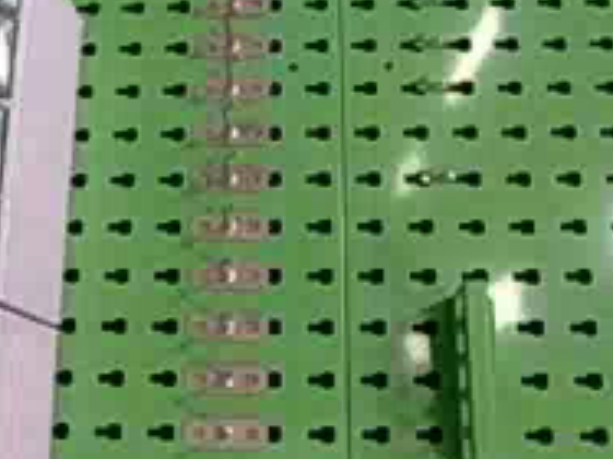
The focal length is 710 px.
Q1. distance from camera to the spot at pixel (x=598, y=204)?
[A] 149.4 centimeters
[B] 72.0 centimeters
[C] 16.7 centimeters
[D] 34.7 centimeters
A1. [B]

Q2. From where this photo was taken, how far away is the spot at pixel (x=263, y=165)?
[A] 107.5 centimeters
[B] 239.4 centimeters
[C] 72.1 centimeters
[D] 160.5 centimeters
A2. [C]

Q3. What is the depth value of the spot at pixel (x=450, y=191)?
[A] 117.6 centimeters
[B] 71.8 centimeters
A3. [B]

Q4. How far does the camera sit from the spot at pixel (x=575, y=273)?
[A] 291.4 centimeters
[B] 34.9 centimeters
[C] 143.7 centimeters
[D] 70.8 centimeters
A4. [D]

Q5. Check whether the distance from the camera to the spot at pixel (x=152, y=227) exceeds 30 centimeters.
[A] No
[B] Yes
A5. [B]

